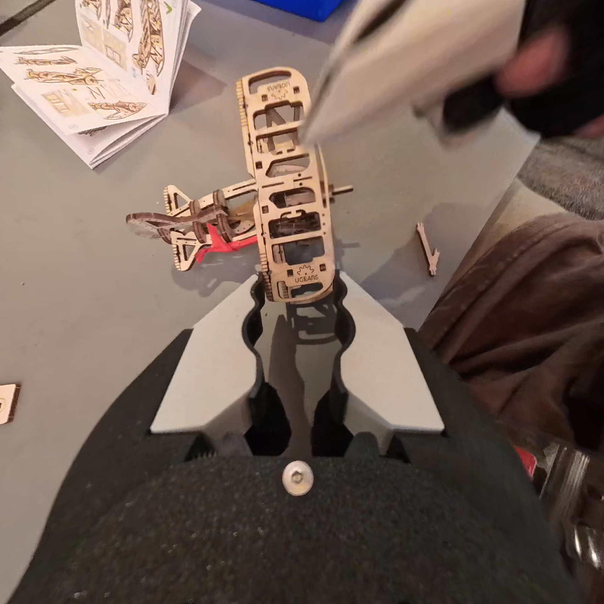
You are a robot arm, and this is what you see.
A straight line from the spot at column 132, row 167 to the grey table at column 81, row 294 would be 12.5 centimetres long.
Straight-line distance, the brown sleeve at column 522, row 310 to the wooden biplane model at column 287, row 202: 18.3 centimetres.
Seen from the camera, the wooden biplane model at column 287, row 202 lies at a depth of 14.8 centimetres.
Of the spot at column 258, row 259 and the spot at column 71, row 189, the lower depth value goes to the spot at column 258, row 259.
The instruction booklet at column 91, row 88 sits 24.7 centimetres from the camera.
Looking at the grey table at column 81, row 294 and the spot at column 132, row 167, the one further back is the spot at column 132, row 167.
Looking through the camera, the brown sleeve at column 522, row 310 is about 18.3 centimetres away.
